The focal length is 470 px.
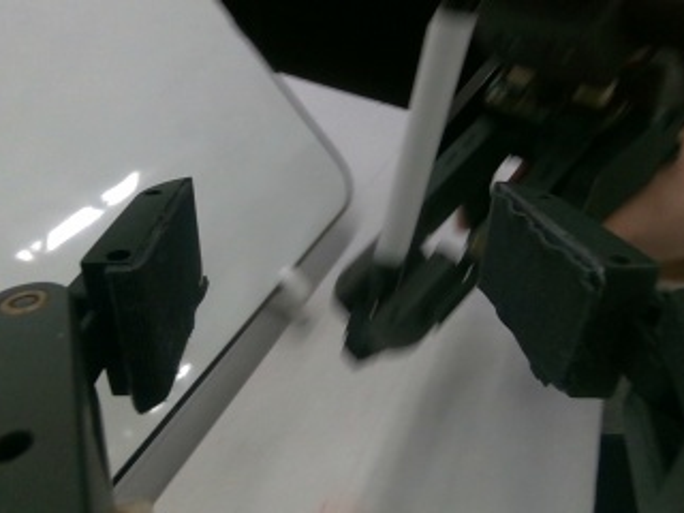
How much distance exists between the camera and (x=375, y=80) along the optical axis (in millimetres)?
939

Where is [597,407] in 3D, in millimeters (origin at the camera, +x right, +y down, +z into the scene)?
(148, 88, 277)

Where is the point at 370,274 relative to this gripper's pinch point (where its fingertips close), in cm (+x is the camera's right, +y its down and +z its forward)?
(1.1, 1.1, 5.2)

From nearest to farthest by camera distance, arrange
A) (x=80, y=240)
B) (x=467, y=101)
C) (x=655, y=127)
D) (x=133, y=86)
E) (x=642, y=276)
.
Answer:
(x=642, y=276)
(x=655, y=127)
(x=467, y=101)
(x=80, y=240)
(x=133, y=86)

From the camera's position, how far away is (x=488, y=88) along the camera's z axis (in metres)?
0.177

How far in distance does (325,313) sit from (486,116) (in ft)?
0.545

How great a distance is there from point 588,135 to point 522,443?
0.567 feet

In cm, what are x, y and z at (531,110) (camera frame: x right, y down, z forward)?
(6.6, -5.2, 16.7)

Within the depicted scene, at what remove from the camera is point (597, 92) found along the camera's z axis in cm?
15.7

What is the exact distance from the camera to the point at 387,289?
0.516 feet

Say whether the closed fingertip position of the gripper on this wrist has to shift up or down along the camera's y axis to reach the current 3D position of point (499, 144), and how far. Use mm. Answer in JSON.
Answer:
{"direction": "up", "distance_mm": 37}

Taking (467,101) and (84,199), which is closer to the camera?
(467,101)

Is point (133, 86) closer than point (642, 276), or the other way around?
point (642, 276)

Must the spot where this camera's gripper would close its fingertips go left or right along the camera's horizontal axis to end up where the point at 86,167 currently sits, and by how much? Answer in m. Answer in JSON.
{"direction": "left", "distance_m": 0.122}

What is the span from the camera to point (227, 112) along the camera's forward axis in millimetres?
287

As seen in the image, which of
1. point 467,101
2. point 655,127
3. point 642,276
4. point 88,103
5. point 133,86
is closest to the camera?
point 642,276

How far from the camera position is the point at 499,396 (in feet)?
0.903

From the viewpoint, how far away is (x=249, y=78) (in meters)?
0.308

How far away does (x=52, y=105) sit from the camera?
0.215 meters

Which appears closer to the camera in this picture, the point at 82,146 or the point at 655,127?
the point at 655,127

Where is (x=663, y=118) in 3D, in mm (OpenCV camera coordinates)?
(104, -45, 157)

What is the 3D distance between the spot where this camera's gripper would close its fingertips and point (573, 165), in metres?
0.095

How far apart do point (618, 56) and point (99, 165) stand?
0.218 meters

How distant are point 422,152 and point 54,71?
19.6 centimetres

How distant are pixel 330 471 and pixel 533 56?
20.1 centimetres

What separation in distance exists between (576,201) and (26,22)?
0.849 feet

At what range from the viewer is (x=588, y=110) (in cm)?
16.1
